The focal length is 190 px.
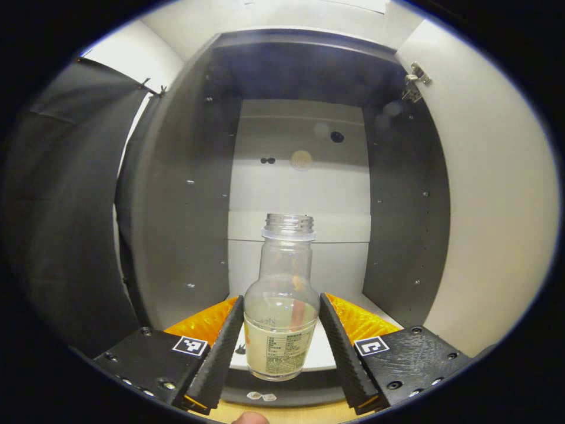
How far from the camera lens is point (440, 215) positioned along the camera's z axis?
0.197m

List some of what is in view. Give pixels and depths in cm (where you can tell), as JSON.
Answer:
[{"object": "cabinet", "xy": [188, 194], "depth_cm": 24.1}, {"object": "uncapped clear bottle", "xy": [281, 312]}]

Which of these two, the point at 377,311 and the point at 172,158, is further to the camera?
the point at 377,311

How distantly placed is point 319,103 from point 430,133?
1.215 ft

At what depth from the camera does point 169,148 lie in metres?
0.179

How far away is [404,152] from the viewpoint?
28.5cm

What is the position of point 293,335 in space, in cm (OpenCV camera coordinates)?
(0.7, 9.8, 10.5)

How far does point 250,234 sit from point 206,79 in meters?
0.384

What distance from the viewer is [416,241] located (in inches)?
9.89

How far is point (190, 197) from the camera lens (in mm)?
249

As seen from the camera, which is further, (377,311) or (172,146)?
(377,311)

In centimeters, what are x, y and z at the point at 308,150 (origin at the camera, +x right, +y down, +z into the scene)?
(6.5, -18.0, 45.9)

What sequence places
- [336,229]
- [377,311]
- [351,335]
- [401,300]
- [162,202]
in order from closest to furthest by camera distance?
1. [351,335]
2. [162,202]
3. [401,300]
4. [377,311]
5. [336,229]

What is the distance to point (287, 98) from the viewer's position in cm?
46.0

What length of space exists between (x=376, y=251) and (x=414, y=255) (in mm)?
142

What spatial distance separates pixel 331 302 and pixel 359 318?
3.2 cm

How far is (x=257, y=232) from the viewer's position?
1.445ft

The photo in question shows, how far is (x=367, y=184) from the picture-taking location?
44.9 centimetres
